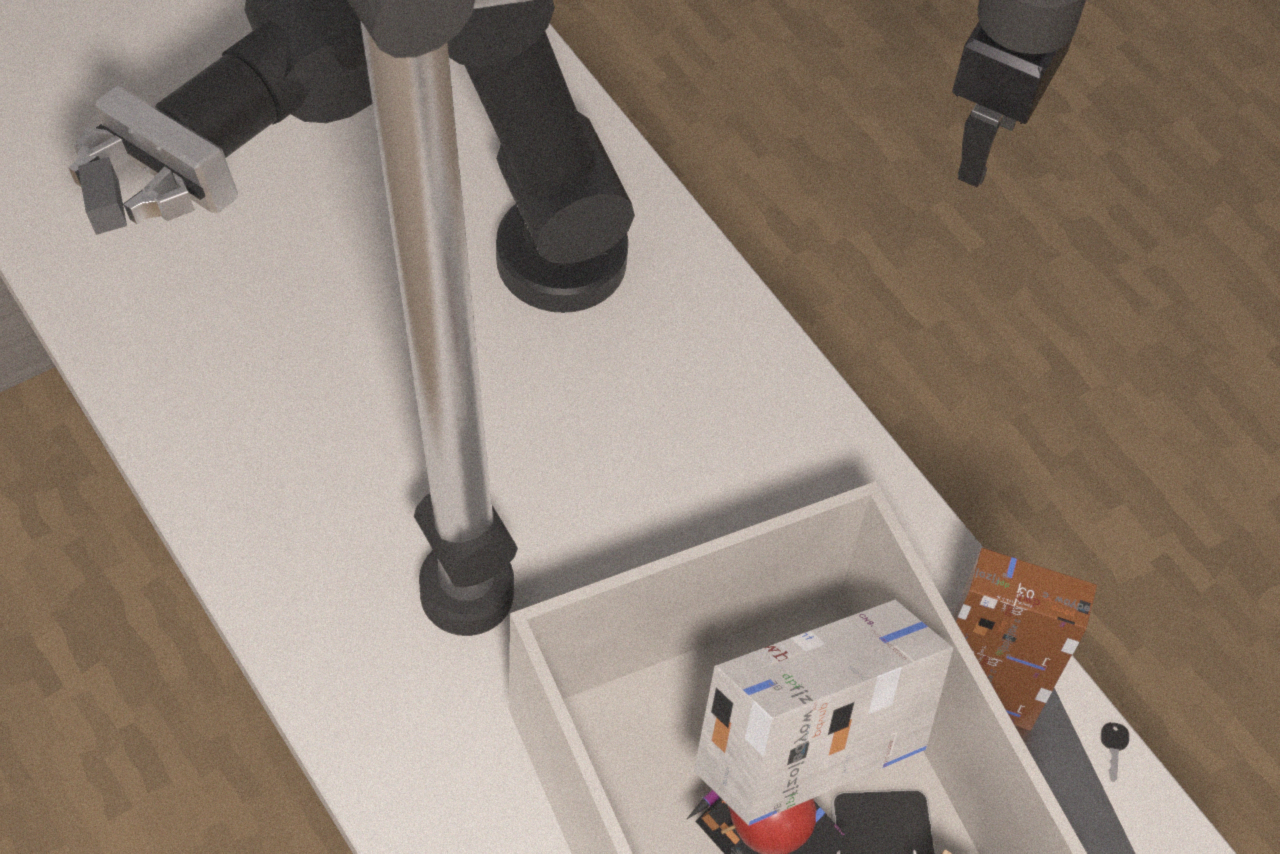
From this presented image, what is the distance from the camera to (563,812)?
5.124 feet

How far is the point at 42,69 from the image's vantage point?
6.443 ft

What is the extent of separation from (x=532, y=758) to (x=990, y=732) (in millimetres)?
358

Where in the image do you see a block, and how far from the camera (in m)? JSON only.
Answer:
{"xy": [102, 196], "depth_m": 1.550}

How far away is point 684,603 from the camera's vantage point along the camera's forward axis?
5.237 feet

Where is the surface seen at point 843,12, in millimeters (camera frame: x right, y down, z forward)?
(298, -607, 3032)

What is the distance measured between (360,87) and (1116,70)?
1650 mm

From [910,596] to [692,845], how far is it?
10.06 inches

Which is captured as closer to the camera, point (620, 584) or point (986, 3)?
point (986, 3)

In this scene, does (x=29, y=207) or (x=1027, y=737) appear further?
(x=29, y=207)

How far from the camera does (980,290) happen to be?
2.780m

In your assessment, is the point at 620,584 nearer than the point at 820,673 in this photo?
No

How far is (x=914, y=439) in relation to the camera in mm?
2649

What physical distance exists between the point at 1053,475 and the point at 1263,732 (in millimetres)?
408

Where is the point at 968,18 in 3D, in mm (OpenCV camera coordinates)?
(482, -600, 3041)

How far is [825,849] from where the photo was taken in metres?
1.519

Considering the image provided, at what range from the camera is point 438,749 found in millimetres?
1626

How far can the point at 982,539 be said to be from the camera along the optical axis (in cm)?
257.7
